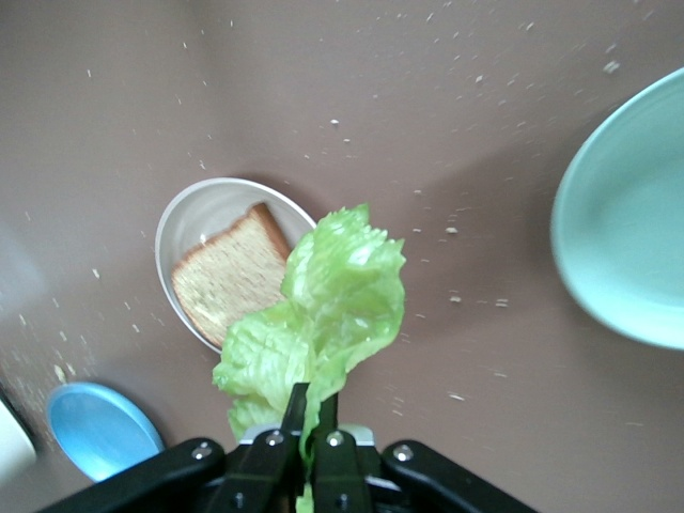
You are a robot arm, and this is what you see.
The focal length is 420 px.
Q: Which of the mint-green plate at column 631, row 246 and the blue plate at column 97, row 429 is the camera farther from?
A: blue plate
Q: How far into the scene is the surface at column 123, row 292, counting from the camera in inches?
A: 19.3
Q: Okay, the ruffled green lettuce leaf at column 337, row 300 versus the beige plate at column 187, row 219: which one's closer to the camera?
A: ruffled green lettuce leaf
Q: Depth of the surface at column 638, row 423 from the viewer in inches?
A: 14.1
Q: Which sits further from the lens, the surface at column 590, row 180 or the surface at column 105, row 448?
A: surface at column 105, row 448
